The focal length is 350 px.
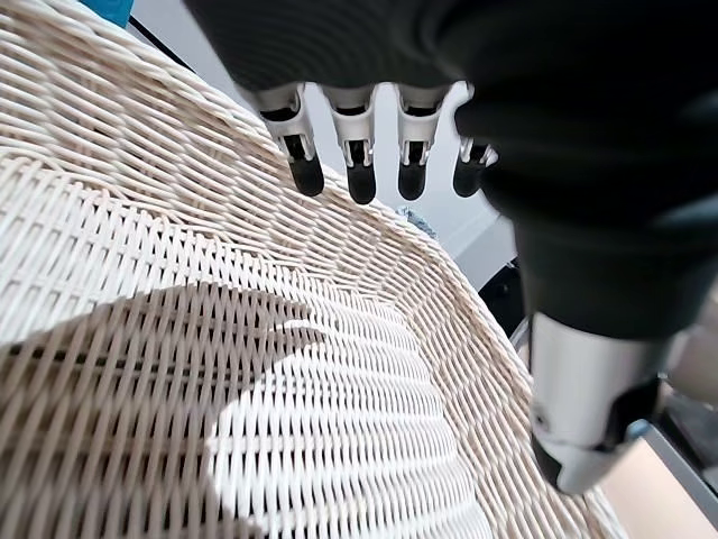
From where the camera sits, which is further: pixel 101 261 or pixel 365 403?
pixel 365 403

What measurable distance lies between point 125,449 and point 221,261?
0.110 metres

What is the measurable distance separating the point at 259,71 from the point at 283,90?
27 mm

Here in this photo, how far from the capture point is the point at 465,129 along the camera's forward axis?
0.199ft

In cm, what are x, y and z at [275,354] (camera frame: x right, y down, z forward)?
(-4.8, 3.4, 18.5)

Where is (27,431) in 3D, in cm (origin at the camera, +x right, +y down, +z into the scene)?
(-9.8, 4.1, 10.1)

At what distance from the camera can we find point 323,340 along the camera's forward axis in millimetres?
217

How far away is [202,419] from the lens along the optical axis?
139mm

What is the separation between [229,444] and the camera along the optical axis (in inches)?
5.49

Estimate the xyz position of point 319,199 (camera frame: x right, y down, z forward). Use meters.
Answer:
(-0.031, -0.059, 0.227)

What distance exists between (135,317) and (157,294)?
17 millimetres

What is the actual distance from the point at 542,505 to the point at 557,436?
17.2 cm

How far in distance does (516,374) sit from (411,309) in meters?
0.100

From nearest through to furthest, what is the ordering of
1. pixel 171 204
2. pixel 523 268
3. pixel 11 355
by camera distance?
pixel 523 268 < pixel 11 355 < pixel 171 204

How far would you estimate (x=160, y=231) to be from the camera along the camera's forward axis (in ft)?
0.599

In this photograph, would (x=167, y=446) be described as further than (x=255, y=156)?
No

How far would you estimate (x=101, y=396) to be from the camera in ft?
0.392

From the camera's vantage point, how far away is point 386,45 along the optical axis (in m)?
0.063

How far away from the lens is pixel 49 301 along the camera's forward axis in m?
0.127

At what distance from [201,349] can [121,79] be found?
12.6 cm

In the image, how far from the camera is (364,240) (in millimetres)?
260

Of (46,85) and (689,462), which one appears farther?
(689,462)

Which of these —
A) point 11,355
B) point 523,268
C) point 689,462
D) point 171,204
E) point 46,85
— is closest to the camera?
point 523,268
